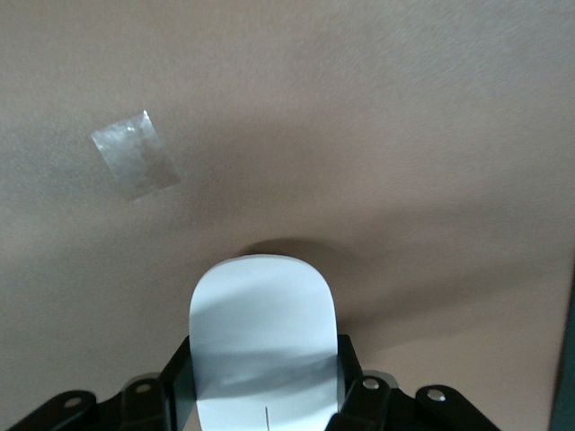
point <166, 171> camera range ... 137 millimetres
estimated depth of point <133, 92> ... 128 millimetres
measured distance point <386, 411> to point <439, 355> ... 76 millimetres
